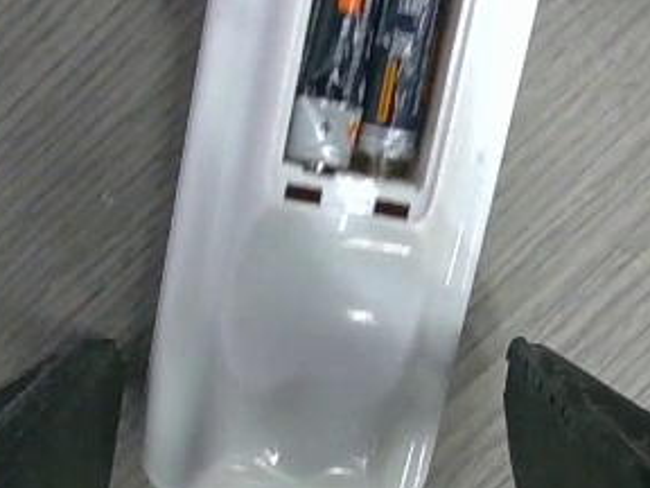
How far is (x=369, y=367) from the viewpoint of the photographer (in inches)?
5.63

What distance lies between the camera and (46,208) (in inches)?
5.74

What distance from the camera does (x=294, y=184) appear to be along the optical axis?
0.437 ft

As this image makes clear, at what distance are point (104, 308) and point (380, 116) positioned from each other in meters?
0.06

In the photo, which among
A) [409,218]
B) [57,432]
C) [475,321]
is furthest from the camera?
[475,321]

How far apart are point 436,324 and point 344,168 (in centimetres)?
3.0

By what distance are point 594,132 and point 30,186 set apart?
9.7 centimetres

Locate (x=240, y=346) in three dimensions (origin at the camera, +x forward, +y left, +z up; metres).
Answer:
(0.139, 0.013, -0.016)

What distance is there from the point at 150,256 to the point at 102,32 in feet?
0.12

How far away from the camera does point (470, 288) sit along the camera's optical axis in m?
0.14

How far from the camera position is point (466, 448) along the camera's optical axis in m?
0.17

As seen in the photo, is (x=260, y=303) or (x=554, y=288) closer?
(x=260, y=303)

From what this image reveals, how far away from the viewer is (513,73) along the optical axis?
0.13 m

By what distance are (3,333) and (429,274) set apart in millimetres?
72

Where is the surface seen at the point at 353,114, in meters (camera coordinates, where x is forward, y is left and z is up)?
(0.132, -0.004, 0.019)

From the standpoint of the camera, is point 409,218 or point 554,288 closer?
point 409,218

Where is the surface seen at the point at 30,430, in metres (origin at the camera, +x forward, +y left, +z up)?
(0.104, 0.035, -0.022)

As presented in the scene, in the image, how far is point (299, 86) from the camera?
13.1 centimetres

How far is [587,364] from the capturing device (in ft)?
0.54

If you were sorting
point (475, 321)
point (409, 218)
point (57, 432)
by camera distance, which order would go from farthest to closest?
point (475, 321) → point (409, 218) → point (57, 432)

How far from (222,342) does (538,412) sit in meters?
0.05

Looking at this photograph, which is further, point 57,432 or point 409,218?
point 409,218

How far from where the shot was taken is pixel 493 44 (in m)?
0.13
